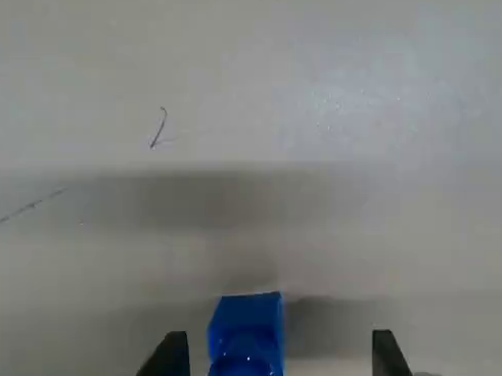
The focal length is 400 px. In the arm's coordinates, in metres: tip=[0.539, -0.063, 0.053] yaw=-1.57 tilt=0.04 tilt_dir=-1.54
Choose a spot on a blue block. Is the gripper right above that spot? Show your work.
Blue block: pixel (244, 348)
Spot straight below the gripper: (284, 322)
Gap right in the picture ~ -0.014 m
Gap up in the picture ~ 0.000 m
Picture right, in the arm's axes = (cos(yaw), sin(yaw)) = (cos(-1.57), sin(-1.57)) = (0.001, -1.000)
Picture up, in the arm's axes = (-sin(yaw), cos(yaw)) = (1.000, 0.001)
Move = gap right * picture right + gap up * picture up = -0.014 * (0.001, -1.000) + 0.000 * (1.000, 0.001) = (0.000, 0.014) m
New position = tip + move = (0.539, -0.063) + (0.000, 0.014) = (0.539, -0.049) m
Distance to move = sqrt(0.000**2 + 0.014**2) = 0.014 m
Lined up (within 0.02 m)? 0.014 < 0.02, so yes
